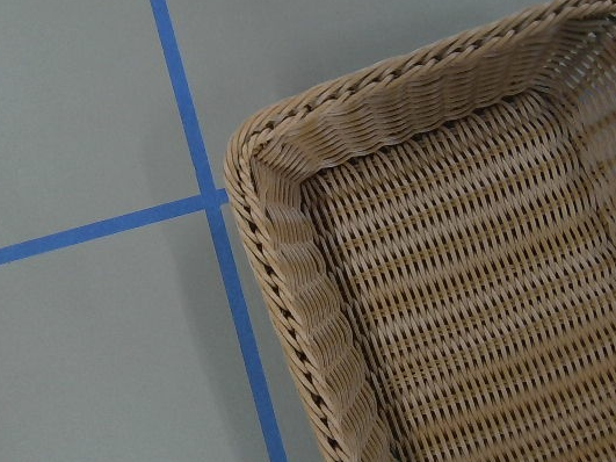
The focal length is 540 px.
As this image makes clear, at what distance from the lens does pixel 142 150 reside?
346 mm

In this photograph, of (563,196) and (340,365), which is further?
(563,196)

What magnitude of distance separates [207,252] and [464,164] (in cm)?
17.0

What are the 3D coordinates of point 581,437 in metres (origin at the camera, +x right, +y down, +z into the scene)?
(0.161, 0.121, 0.322)

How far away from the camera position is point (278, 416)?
337mm

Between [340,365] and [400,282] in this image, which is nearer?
[340,365]

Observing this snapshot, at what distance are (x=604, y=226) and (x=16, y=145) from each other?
1.232 feet

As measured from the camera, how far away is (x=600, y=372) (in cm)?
32.5

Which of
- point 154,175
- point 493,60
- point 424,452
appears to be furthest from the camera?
point 154,175

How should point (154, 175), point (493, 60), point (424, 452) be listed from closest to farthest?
point (493, 60) → point (424, 452) → point (154, 175)

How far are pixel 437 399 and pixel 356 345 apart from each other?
0.057 meters

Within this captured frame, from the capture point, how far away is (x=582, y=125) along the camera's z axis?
327 millimetres

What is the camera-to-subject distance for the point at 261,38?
1.151 ft

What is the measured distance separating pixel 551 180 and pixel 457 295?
0.091m

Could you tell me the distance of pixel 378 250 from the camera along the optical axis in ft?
1.082

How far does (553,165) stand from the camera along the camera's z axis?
33.1 centimetres

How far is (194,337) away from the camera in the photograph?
0.339 metres

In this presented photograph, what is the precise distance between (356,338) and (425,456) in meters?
0.080

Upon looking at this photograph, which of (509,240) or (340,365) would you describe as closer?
(340,365)

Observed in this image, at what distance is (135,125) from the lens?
34.7cm

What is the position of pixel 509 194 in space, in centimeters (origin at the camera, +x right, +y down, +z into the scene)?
(12.3, -2.2, 33.0)

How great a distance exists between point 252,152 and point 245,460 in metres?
0.190

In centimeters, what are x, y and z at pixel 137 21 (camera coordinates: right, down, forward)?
(-11.3, -13.8, 35.1)
